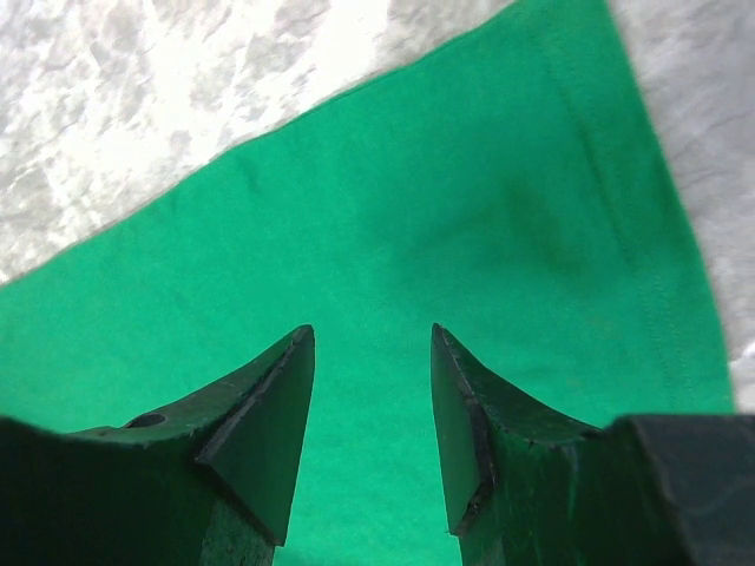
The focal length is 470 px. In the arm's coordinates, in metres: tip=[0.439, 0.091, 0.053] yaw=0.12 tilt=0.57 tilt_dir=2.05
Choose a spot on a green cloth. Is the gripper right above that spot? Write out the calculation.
Green cloth: pixel (484, 193)
Spot straight below the gripper: (396, 295)
Error right in the image ≈ 0.032 m
Error up in the image ≈ 0.040 m
Image right, in the arm's axes = (cos(yaw), sin(yaw)) = (cos(0.12), sin(0.12)) = (0.993, 0.120)
Image up, in the arm's axes = (-sin(yaw), cos(yaw)) = (-0.120, 0.993)
Move = error right × image right + error up × image up = 0.032 × (0.993, 0.120) + 0.040 × (-0.120, 0.993) = (0.027, 0.044) m
Target = tip + move = (0.439, 0.091) + (0.027, 0.044) = (0.466, 0.135) m
Distance to move = √(0.027² + 0.044²) = 0.052 m
Lined up (within 0.02 m)? 0.052 ≥ 0.02, so no
